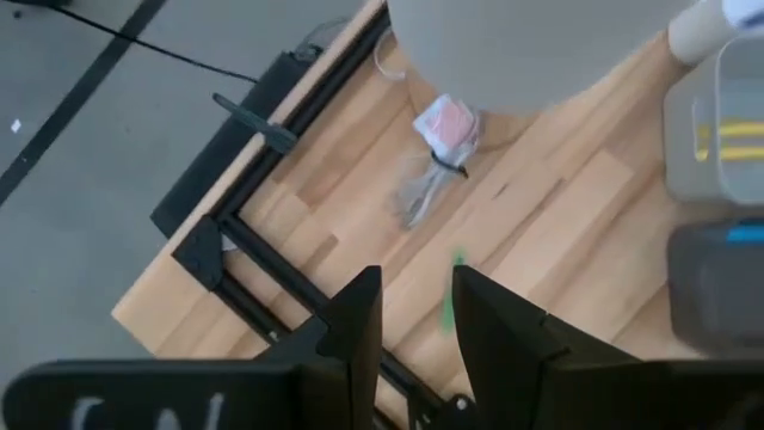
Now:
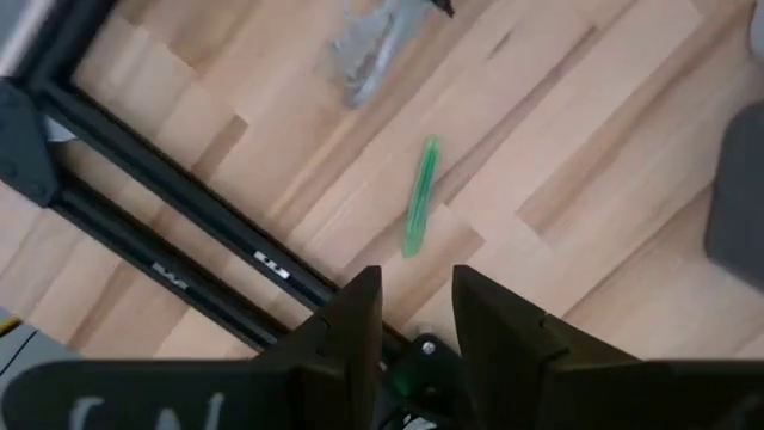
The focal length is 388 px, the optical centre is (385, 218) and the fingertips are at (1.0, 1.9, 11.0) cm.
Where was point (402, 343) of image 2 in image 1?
[442, 401]
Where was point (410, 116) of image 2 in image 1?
[443, 235]
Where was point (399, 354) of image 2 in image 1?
[439, 409]
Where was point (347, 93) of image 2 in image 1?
[404, 221]
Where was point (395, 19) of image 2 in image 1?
[433, 180]
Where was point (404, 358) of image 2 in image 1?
[442, 412]
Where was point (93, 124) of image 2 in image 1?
[247, 239]
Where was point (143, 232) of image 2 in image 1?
[264, 310]
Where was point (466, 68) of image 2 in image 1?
[477, 206]
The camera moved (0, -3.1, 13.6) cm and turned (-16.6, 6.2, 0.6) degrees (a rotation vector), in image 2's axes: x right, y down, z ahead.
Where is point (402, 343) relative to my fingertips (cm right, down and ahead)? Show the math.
In image 1: (442, 401)
Lens distortion: small
Without the rotation = (442, 401) rotated by (16.6, -6.2, -0.6) degrees = (398, 276)
Shift in y = 276 - 343 = -67 px
Pixels from centre = 276 - 218 = 58 px
Depth = (focal length * move down - pixels from centre * move ahead) / shift = (388 * (-3.1) - 58 * 13.6) / (-67) = (-1202.8 - 788.8) / (-67) = -1991.6 / (-67) = 29.7 cm
Right of the camera = (x - centre x) * depth / focal length = (402 - 385) * 29.7 / 388 = 1.3 cm
Down from the camera = (y - centre y) * depth / focal length = (343 - 218) * 29.7 / 388 = 9.6 cm
Offset = (right, down, depth) - fingertips = (1.3, 9.6, 29.7) - (1.0, 1.9, 11.0) = (0.3, 7.7, 18.7) cm
Between the fingers? no
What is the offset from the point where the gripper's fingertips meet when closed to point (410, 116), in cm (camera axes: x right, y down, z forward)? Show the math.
In image 1: (443, 235)
Lens distortion: small
Without the rotation = (443, 235) rotated by (16.6, -6.2, -0.6) degrees = (401, 121)
Shift in x = 401 - 410 = -9 px, too small to triangulate
Depth by eye: about 27.0 cm
Right of the camera = (x - centre x) * depth / focal length = (410 - 385) * 27.0 / 388 = 1.7 cm
Down from the camera = (y - centre y) * depth / focal length = (116 - 218) * 27.0 / 388 = -7.1 cm
Offset = (right, down, depth) - fingertips = (1.7, -7.1, 27.0) - (1.0, 1.9, 11.0) = (0.7, -9.0, 16.0) cm
Between the fingers? no
